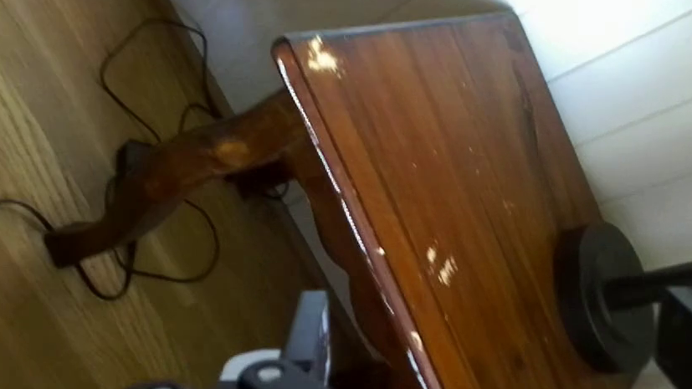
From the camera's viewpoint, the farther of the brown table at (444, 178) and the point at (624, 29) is the point at (624, 29).
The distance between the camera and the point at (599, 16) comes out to 61 centimeters.
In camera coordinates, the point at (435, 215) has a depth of 46 centimeters.
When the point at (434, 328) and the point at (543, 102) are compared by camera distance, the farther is the point at (543, 102).
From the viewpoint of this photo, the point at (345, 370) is 93 centimeters away.
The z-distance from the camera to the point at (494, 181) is 53 centimeters.
